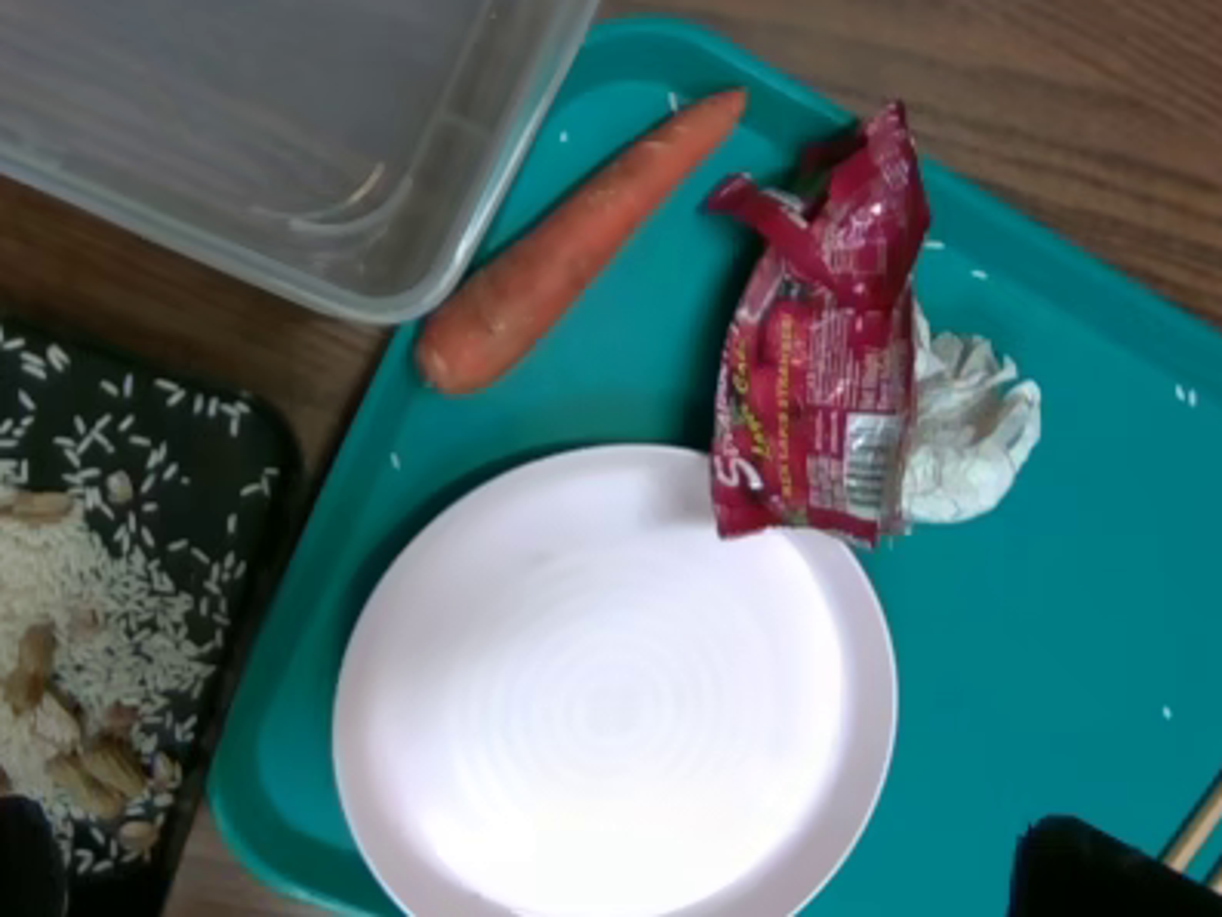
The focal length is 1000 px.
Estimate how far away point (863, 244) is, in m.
0.30
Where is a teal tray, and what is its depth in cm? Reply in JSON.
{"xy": [1112, 610], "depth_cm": 36.9}
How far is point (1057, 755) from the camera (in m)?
0.38
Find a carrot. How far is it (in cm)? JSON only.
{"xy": [506, 309], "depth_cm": 29.2}
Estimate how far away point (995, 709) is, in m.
0.37
